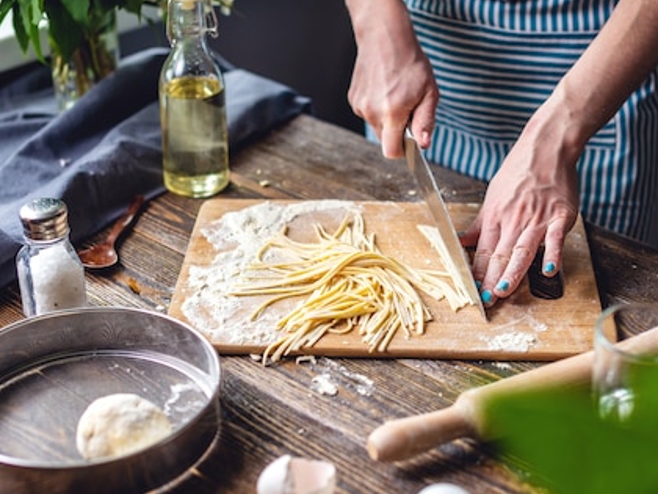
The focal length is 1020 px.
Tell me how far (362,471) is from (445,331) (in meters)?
0.30

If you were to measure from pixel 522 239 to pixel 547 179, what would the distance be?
0.47 feet

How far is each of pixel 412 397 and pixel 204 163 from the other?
2.11ft

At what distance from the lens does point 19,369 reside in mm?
1238

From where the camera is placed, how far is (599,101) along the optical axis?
1.59 m

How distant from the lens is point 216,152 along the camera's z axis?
66.0 inches

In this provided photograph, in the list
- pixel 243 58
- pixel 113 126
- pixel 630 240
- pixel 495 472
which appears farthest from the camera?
pixel 243 58

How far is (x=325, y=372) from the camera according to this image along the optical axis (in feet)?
4.13

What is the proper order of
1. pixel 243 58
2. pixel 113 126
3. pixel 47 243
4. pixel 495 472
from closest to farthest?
pixel 495 472, pixel 47 243, pixel 113 126, pixel 243 58

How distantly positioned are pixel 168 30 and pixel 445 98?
2.02ft

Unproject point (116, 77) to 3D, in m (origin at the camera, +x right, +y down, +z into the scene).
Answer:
(-0.39, -0.31, 1.89)

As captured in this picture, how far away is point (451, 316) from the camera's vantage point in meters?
1.35

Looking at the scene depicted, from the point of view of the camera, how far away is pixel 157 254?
1.54 m

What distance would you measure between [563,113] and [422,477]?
0.73 metres

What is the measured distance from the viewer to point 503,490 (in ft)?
3.43

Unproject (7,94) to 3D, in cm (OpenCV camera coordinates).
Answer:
(-65, -31, 208)

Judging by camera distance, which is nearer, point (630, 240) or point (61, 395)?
point (61, 395)

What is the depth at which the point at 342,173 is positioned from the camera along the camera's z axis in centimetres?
177

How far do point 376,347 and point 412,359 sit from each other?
0.05 meters

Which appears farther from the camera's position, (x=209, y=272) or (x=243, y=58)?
(x=243, y=58)

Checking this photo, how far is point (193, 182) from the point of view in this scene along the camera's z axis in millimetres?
1685

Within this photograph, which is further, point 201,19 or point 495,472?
point 201,19

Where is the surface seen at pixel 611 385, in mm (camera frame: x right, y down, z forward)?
(285, 139, 1011)
